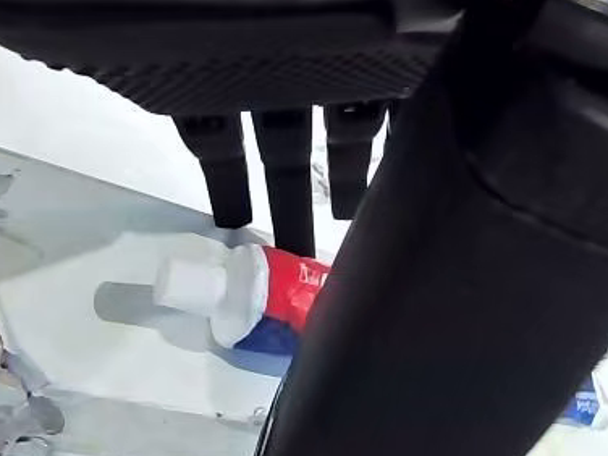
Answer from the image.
1. Work out how far the point at <558, 71> is from the camera's viewpoint.
(a) 0.022m
(b) 0.012m
(c) 0.041m
(c) 0.041m
2. Say whether the point at <232, 379> sits closer to the lens than the point at <304, 442> does.
(a) Yes
(b) No
(b) No
3. Say the depth of the point at <540, 204>.
(a) 0.021m
(b) 0.191m
(c) 0.043m
(d) 0.091m
(c) 0.043m
4. Taking 0.02m as the threshold, is the point at <555, 330> beyond it from the camera?
(a) No
(b) Yes
(b) Yes
5. What distance is the point at <308, 330> from the camera at?
(a) 0.071m
(b) 0.147m
(c) 0.034m
(d) 0.304m
(a) 0.071m
